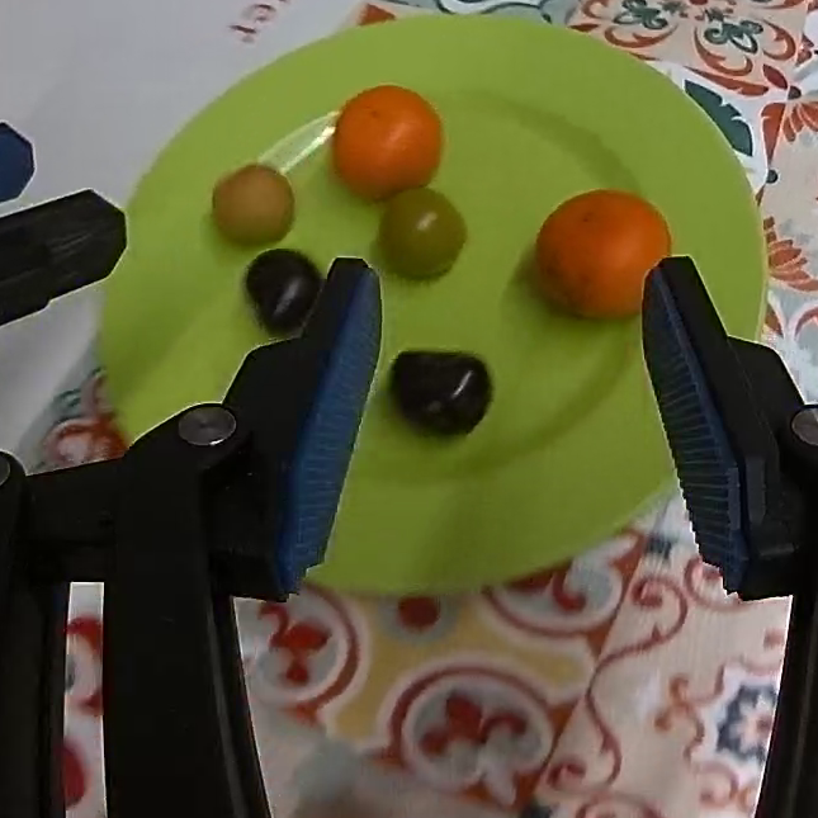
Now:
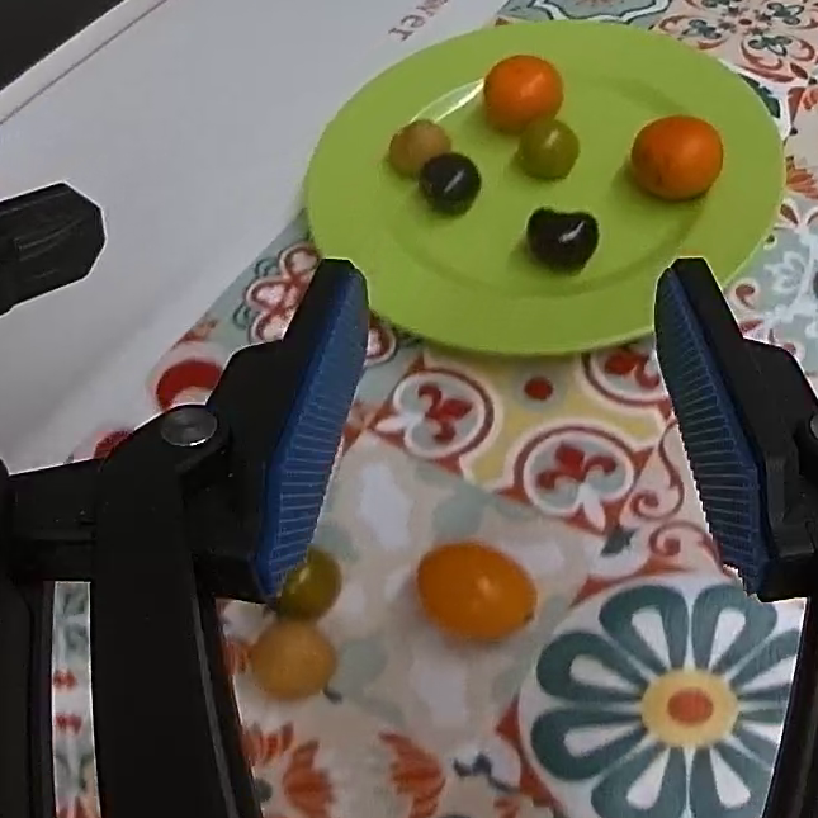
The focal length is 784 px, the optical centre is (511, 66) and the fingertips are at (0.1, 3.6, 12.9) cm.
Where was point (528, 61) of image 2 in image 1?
[393, 97]
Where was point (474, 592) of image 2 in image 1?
out of view
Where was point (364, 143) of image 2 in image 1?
[189, 194]
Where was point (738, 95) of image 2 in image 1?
[690, 127]
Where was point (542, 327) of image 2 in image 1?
[417, 532]
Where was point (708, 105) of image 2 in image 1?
[648, 150]
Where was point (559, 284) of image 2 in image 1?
[440, 459]
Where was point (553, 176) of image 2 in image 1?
[430, 275]
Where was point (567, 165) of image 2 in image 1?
[449, 258]
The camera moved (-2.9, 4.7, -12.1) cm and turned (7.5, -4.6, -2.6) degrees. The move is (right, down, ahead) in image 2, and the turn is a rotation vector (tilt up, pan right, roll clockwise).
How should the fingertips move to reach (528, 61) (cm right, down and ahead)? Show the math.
Same point in image 1: (393, 97)
Lens distortion: small
Without the rotation = (393, 97) rotated by (-7.5, 4.6, 2.6) degrees = (452, 196)
Shift in y = 196 - 61 = 135 px
Pixels from centre = 196 - 66 = 130 px
Depth = (focal length * move down - pixels from centre * move ahead) / shift = (784 * 4.7 - 130 * (-12.1)) / 135 = (3684.8 - (-1573)) / 135 = 5257.8 / 135 = 38.9 cm
Right of the camera = (x - centre x) * depth / focal length = (528 - 511) * 38.9 / 784 = 0.8 cm
Down from the camera = (y - centre y) * depth / focal length = (61 - 66) * 38.9 / 784 = -0.2 cm
Offset = (right, down, depth) - fingertips = (0.8, -0.2, 38.9) - (0.1, 3.6, 12.9) = (0.7, -3.8, 26.0) cm
Is that point where the fingertips would close? no
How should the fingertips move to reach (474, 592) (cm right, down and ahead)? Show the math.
Same point in image 1: out of view, so can't triangulate
Estimated depth: about 18.9 cm
Right of the camera: about -1.1 cm
Down from the camera: about 15.1 cm
Offset = (right, down, depth) - fingertips = (-1.1, 15.1, 18.9) - (0.1, 3.6, 12.9) = (-1.2, 11.5, 6.0) cm
Is that point where the fingertips would close? no
